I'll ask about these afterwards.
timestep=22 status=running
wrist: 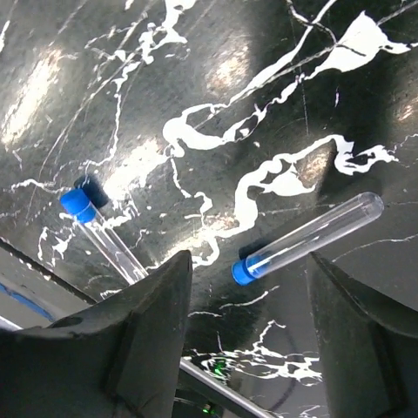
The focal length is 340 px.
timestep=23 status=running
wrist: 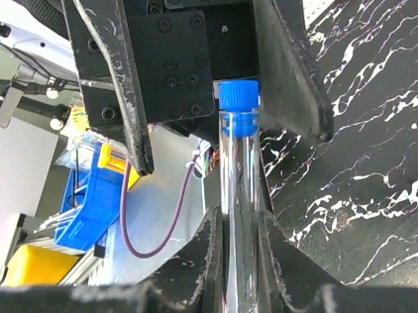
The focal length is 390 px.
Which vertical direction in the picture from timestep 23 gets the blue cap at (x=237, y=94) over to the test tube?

down

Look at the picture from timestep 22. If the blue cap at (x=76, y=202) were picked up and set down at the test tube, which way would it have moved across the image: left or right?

right

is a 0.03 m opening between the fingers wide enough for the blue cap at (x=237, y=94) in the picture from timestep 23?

Yes.

